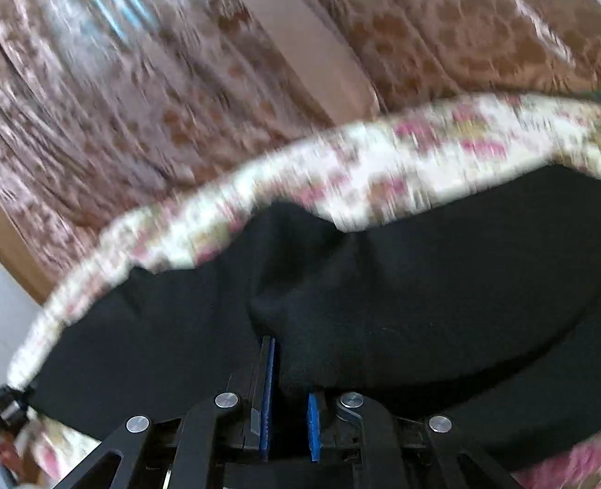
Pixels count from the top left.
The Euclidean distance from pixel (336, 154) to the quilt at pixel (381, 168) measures 10.9 cm.
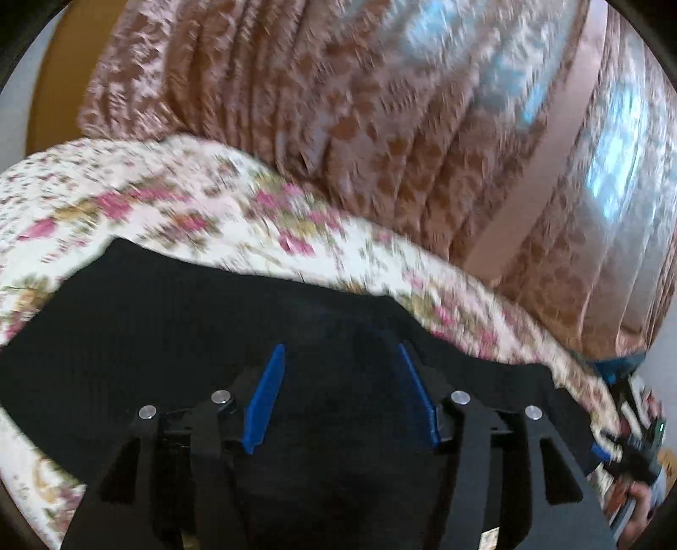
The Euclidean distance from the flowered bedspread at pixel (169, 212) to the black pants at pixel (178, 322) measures 20.7 cm.
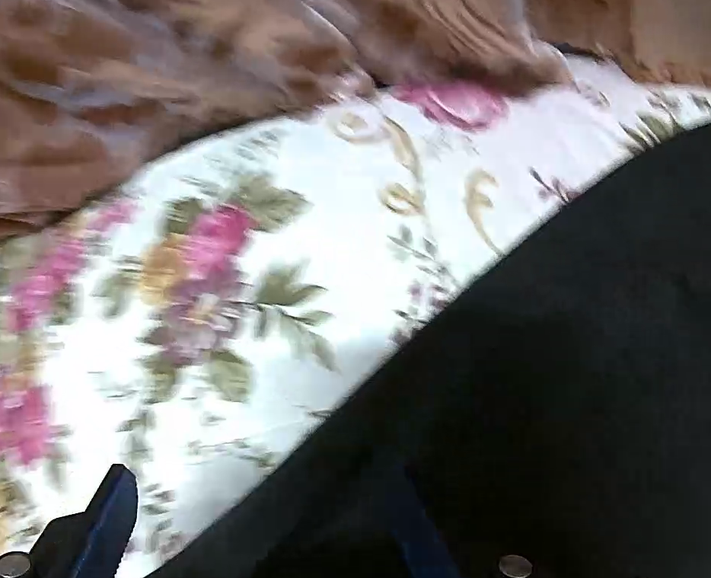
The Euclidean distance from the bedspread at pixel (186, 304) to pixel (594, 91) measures 20.2 cm.
